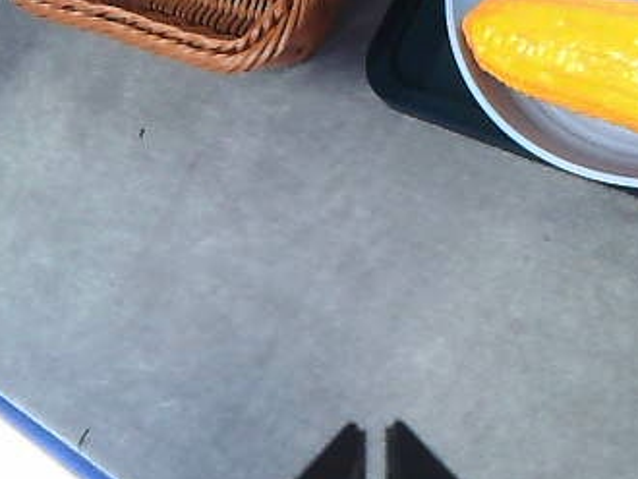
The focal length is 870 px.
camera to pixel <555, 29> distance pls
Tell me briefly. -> 31.8 centimeters.
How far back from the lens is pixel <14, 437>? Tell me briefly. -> About 43.5 centimeters.
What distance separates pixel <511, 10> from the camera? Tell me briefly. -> Looks like 33.2 centimeters.
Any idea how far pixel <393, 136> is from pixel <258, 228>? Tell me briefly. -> I'd say 7.7 centimeters.
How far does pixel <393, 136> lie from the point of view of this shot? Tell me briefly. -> It's 38.9 centimeters away.
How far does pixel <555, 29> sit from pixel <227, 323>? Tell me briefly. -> approx 19.2 centimeters
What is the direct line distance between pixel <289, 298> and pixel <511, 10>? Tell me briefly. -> Roughly 15.5 centimeters.
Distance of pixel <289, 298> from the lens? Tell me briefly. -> Around 38.8 centimeters.
